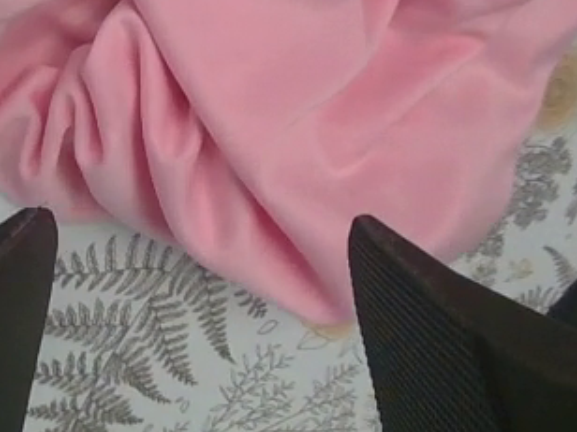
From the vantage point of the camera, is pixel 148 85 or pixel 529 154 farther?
pixel 529 154

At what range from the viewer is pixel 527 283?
398 mm

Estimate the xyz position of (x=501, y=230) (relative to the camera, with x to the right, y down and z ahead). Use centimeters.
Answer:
(10.2, 0.6, 37.3)

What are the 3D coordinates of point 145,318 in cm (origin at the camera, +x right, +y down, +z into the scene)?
(-5.4, 3.8, 27.7)

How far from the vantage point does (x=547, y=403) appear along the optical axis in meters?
0.068

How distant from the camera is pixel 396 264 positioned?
11.7 centimetres

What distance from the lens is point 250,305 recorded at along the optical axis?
0.993 ft

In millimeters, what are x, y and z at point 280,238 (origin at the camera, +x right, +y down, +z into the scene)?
(-3, 7, 238)

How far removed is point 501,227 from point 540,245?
0.113ft

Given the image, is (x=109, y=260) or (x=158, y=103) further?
(x=109, y=260)

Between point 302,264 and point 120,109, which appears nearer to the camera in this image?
point 120,109

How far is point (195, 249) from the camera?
0.735 feet

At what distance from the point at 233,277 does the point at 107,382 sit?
0.078 m

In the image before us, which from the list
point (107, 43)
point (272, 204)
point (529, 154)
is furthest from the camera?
point (529, 154)

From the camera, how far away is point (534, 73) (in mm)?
313

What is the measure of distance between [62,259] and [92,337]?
0.034 metres

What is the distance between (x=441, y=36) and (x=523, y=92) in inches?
2.49

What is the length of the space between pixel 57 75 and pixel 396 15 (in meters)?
0.122

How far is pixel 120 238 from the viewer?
26.1 centimetres

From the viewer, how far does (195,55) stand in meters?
0.205

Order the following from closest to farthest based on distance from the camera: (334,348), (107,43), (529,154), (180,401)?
1. (107,43)
2. (180,401)
3. (334,348)
4. (529,154)

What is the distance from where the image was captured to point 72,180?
9.09 inches
